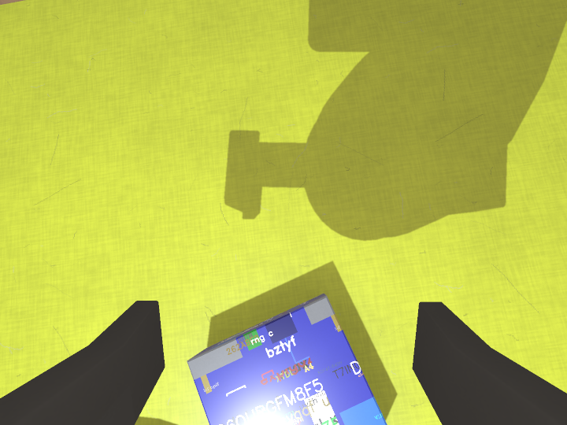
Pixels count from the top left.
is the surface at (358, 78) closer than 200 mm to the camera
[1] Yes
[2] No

[2] No

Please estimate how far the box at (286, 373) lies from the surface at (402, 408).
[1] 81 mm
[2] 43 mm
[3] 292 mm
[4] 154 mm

[1] 81 mm

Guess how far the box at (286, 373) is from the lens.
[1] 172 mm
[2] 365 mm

[1] 172 mm

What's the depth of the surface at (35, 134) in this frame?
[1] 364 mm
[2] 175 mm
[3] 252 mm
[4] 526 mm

[3] 252 mm

